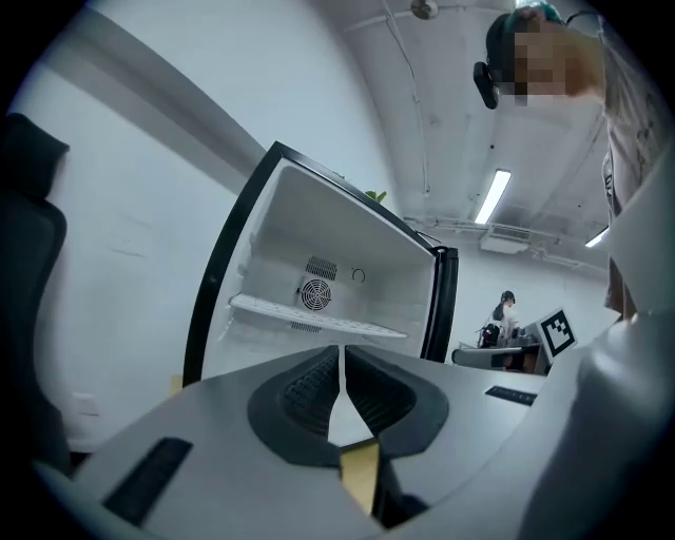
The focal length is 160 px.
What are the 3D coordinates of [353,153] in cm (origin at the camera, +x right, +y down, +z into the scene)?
(11.6, -88.4, 105.2)

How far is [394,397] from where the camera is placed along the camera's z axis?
6.3 cm

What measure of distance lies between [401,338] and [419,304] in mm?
92

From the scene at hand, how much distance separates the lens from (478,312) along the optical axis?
7.937 feet

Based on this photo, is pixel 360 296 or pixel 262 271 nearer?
pixel 262 271

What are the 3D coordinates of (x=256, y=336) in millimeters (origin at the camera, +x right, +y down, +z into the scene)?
(-191, 158, 331)

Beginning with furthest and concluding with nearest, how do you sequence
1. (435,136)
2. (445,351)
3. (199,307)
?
(435,136)
(445,351)
(199,307)

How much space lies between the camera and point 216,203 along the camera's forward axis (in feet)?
1.623

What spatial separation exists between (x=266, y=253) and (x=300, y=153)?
239mm

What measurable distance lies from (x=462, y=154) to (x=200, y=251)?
2739mm

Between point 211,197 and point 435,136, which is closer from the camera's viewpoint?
point 211,197

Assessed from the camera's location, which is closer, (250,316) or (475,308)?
(250,316)

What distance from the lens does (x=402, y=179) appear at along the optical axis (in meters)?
2.247

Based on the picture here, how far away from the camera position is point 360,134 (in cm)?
109.3

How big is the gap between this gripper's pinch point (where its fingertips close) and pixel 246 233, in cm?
15.5

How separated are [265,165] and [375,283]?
0.413 meters

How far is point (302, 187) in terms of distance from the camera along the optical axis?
0.222 m

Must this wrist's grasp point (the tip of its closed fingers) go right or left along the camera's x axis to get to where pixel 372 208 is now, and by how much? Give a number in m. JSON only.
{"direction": "right", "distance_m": 0.049}

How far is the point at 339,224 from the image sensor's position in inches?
11.78

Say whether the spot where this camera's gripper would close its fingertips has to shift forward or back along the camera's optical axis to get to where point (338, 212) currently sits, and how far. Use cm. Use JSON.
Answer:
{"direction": "forward", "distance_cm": 15.5}

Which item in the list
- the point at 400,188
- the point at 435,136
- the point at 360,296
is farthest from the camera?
the point at 400,188

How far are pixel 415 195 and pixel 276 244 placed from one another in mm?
2856

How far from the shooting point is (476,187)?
6.067 ft

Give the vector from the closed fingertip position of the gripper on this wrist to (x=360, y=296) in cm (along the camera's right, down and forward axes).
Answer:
(5.8, 3.2, 37.3)

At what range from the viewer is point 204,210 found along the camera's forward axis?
18.07 inches

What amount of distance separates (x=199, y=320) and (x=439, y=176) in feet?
9.353

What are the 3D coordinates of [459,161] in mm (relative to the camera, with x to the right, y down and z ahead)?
(1631, -1458, 1600)
